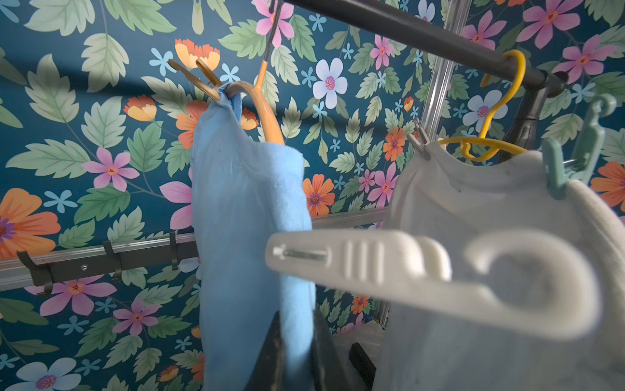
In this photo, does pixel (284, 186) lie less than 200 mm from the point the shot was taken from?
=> yes
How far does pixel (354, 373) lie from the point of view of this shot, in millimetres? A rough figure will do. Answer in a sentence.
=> That's 612 mm.
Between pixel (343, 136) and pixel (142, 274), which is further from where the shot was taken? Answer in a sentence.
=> That's pixel (343, 136).
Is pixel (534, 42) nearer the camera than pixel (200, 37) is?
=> no
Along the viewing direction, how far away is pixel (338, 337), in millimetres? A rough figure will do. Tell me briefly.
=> Looks like 715 mm.
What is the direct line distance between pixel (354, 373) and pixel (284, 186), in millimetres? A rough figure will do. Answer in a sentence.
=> It's about 710 mm.
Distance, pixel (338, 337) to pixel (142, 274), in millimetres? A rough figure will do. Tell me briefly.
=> Approximately 600 mm.
